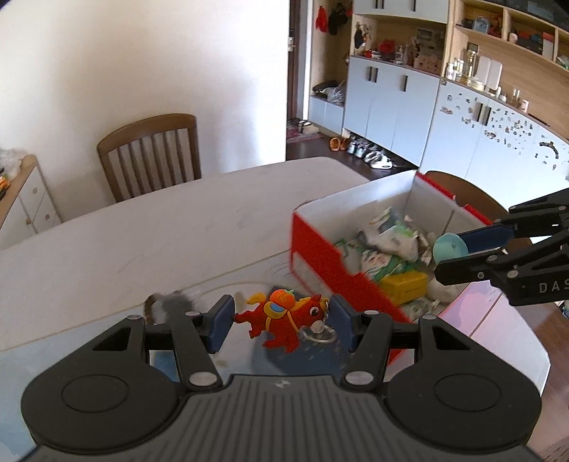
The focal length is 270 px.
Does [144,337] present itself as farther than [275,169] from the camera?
No

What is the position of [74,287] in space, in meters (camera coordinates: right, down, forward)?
(-0.383, 0.100, 0.367)

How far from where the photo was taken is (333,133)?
9.635 ft

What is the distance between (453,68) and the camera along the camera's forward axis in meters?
1.605

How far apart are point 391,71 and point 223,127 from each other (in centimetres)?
181.0

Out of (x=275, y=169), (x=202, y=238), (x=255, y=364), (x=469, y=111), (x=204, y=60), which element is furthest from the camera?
(x=469, y=111)

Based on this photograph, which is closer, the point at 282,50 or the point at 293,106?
the point at 282,50

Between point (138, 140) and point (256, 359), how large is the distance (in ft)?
3.422

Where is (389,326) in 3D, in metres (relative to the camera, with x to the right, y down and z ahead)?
(0.038, 0.033, 0.084)

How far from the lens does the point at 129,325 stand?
7.9 cm

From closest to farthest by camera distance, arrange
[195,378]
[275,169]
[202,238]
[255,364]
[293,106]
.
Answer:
[195,378]
[255,364]
[202,238]
[275,169]
[293,106]

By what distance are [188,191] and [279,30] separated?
0.995m

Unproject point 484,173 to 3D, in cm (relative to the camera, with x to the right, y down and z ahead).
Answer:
(149.6, -44.2, 149.6)

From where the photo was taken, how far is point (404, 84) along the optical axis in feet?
6.266

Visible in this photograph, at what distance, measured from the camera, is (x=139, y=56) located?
784 millimetres

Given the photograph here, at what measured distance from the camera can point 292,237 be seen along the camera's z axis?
0.362 m

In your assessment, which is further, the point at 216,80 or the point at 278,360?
the point at 216,80

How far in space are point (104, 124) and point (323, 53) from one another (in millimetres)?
2702

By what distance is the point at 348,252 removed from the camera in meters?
0.416

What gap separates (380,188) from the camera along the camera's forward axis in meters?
0.400

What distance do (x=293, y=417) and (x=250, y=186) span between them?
22.05 inches

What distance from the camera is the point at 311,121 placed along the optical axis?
310.2 centimetres

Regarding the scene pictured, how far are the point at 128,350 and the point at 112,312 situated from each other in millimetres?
351
